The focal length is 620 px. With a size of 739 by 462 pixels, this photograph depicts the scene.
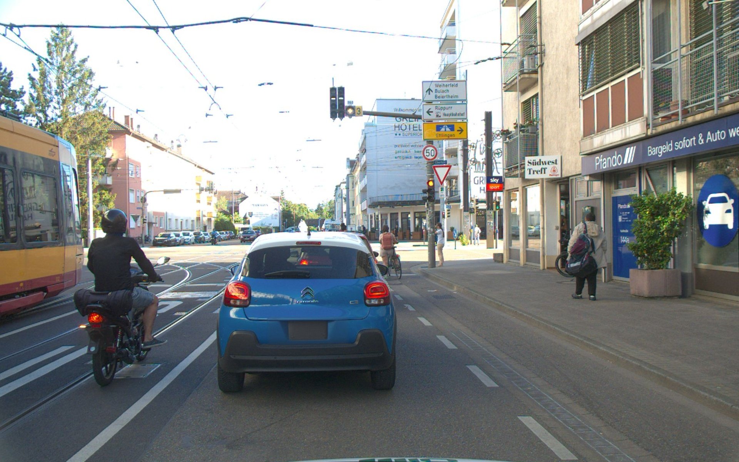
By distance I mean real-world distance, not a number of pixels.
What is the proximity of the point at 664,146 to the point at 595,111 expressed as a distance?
9.59 ft

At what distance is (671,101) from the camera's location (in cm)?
1101

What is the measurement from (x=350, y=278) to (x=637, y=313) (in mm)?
5857

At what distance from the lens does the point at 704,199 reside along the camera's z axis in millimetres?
11204

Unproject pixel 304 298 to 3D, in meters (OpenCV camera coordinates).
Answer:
(-0.63, 0.61, 5.52)

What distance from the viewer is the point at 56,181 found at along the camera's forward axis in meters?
12.0

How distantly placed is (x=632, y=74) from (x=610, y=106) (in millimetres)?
1005

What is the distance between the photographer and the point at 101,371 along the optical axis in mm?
5891

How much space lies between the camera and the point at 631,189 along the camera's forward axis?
1386cm

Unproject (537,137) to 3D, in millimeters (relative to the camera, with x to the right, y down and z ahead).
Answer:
(5004, -2651, 19168)

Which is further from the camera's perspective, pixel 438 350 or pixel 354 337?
pixel 438 350

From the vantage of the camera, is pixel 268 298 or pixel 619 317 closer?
pixel 268 298

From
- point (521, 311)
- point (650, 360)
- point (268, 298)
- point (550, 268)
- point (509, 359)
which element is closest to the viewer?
point (268, 298)

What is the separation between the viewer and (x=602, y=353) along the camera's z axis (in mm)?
7548

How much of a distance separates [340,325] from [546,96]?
15.2m

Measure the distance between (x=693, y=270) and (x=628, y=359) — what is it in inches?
218

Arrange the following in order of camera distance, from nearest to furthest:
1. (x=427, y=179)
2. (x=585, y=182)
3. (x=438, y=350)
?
(x=438, y=350) < (x=585, y=182) < (x=427, y=179)

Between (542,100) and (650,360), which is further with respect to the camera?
(542,100)

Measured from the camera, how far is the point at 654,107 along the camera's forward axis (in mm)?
11618

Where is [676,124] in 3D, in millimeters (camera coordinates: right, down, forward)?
(5266, -1714, 10858)

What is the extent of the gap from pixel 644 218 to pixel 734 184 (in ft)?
5.28

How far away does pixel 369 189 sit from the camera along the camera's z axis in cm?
7414

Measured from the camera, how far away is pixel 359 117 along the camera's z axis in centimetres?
2329
